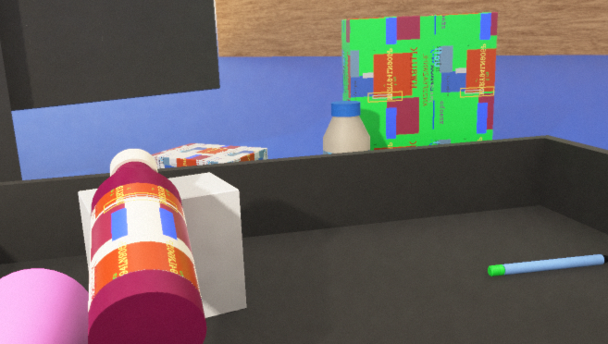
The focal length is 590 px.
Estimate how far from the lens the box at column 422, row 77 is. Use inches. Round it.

26

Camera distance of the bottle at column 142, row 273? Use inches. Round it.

10

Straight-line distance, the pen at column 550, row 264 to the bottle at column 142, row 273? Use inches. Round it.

13

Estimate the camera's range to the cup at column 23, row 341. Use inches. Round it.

10

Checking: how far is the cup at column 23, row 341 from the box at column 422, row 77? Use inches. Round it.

20

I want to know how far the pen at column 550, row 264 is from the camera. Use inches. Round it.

18

